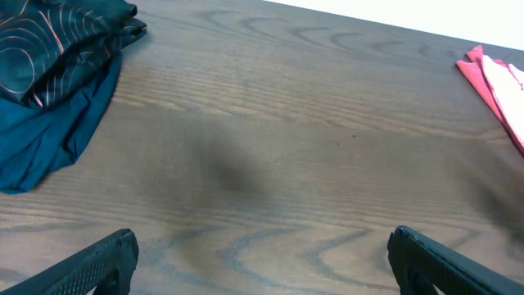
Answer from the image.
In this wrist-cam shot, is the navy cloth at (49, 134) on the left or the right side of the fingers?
I'd say left.
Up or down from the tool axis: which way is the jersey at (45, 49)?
In the tool frame, the vertical direction toward the jersey at (45, 49) is up.
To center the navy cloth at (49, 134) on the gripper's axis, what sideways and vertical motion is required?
It's 26.2 centimetres left and 5.4 centimetres down in the gripper's frame.
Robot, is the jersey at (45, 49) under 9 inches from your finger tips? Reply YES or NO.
NO.
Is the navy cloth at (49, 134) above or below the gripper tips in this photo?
The navy cloth at (49, 134) appears above the gripper tips in the photo.
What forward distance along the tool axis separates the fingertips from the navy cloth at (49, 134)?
22.4 centimetres or so.
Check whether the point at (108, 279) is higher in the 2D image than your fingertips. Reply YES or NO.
NO.
